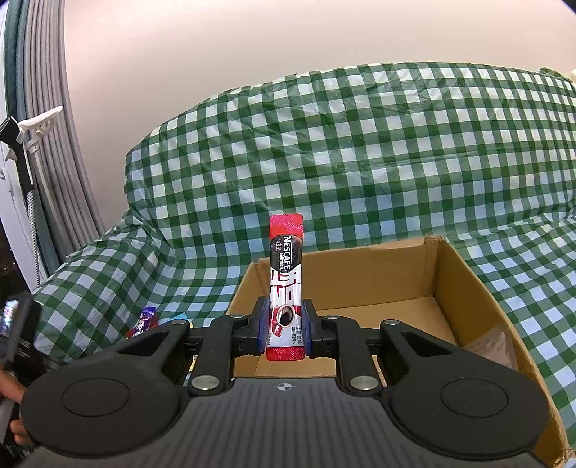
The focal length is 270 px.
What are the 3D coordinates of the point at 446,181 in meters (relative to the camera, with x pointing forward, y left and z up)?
(0.515, -0.360, 0.133)

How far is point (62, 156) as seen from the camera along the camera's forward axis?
0.745 metres

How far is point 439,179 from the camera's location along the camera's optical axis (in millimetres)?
518

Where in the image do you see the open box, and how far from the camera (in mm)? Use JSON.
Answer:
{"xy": [465, 284], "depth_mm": 265}

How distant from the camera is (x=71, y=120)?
76.9 cm

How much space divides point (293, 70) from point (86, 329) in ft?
2.665

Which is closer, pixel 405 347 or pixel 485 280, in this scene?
pixel 405 347

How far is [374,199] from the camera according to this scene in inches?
21.94

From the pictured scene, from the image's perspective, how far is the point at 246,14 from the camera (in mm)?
595

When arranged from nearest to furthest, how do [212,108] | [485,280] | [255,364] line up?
[255,364], [485,280], [212,108]

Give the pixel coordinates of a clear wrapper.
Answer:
[494, 342]

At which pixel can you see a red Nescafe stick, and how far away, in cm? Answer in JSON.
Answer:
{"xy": [286, 284], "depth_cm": 13.7}

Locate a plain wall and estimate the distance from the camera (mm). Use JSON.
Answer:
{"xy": [252, 54], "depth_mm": 651}

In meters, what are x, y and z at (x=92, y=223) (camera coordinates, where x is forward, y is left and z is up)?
(0.907, 0.802, 0.074)

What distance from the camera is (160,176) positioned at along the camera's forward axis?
637 mm

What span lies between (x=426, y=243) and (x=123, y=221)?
27.42 inches

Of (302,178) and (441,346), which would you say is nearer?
(441,346)

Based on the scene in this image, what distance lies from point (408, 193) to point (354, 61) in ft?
1.381

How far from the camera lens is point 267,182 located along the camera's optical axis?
23.35 inches

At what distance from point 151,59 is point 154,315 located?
82.1 cm

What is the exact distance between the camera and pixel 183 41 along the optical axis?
2.129 ft
